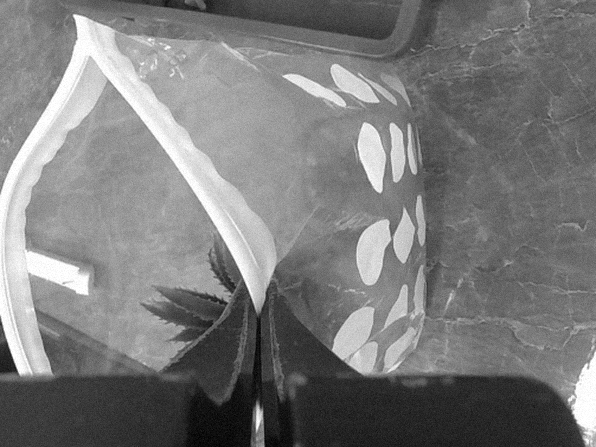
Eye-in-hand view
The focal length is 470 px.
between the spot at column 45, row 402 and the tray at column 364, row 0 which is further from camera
the tray at column 364, row 0
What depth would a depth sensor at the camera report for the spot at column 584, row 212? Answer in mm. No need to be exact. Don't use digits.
two hundred ninety-one millimetres
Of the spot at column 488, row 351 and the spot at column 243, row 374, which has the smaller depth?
the spot at column 243, row 374
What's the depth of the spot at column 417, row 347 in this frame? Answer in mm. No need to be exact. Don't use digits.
three hundred forty-nine millimetres
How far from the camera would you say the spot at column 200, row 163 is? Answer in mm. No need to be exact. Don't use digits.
one hundred twenty-seven millimetres
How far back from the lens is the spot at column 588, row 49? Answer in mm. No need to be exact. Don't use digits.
two hundred eighty-four millimetres
